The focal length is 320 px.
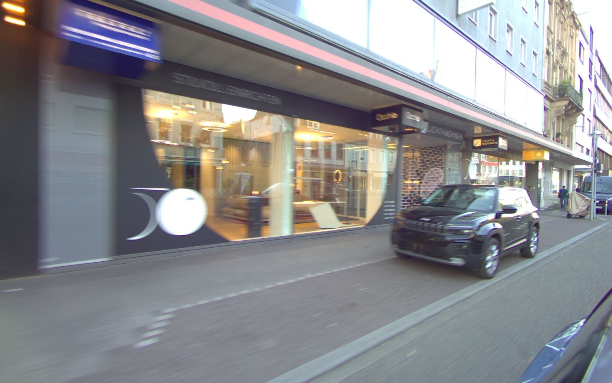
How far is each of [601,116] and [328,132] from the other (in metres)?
45.6

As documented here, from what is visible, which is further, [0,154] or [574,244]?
[574,244]

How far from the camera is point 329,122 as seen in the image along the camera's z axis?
8370mm

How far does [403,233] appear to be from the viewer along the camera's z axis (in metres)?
5.73

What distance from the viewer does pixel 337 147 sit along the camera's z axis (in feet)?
49.5

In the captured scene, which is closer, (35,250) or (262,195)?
(35,250)

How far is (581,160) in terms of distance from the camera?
88.8 ft

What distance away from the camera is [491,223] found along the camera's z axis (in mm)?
5260

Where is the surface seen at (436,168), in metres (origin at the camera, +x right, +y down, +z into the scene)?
(5.48, -0.74, 12.94)

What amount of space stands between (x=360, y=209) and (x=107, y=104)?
9.40 metres

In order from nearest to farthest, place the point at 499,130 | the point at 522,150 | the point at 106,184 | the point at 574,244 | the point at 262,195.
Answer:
the point at 106,184
the point at 262,195
the point at 574,244
the point at 499,130
the point at 522,150

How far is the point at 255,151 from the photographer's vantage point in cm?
1295

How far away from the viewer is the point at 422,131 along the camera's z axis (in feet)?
33.5

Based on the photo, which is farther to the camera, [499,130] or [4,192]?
[499,130]

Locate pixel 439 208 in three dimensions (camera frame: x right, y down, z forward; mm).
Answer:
(2500, 367, 5746)

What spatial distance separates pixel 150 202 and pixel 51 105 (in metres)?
1.96

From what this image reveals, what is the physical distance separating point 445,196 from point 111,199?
268 inches

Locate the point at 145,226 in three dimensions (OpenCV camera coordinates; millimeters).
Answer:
(-2723, 647, 5503)

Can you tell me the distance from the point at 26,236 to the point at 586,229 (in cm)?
1591

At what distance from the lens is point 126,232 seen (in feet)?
17.4

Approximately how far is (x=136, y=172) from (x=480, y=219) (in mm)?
5750

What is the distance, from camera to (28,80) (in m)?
4.48

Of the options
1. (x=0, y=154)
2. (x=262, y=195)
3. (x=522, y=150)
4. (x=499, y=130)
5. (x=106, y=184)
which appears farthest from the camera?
(x=522, y=150)
